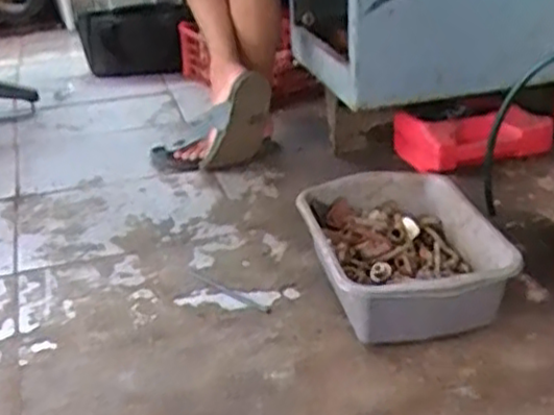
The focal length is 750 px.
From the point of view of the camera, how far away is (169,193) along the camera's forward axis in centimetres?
134.4

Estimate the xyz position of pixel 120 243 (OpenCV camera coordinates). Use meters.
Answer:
(-0.260, 0.060, 1.250)

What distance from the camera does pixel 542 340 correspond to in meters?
0.989

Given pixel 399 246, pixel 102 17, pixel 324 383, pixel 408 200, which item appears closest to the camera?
pixel 324 383

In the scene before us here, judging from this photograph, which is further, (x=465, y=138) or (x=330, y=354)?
(x=465, y=138)

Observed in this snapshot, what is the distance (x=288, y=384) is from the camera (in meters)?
0.962

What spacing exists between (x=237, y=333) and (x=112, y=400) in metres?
0.194

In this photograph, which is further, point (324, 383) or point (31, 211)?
point (31, 211)

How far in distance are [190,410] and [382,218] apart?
1.345 feet

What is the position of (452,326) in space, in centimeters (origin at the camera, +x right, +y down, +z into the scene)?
(23.2, 15.8, 99.0)

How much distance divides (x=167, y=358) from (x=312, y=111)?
2.465 ft

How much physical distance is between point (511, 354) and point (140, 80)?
1.072 m

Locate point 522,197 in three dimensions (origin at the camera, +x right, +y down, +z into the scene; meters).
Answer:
(0.432, -0.017, 1.317)

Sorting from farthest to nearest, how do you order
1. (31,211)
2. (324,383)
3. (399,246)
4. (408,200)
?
(31,211), (408,200), (399,246), (324,383)

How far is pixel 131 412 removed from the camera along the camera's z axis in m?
0.931

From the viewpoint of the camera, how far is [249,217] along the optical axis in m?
1.291

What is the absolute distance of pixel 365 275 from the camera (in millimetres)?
1033

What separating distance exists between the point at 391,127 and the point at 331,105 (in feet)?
0.402

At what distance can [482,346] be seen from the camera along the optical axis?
38.90 inches

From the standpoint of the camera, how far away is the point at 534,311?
104.2 centimetres

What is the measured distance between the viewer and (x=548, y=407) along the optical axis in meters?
0.892

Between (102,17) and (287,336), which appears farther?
(102,17)
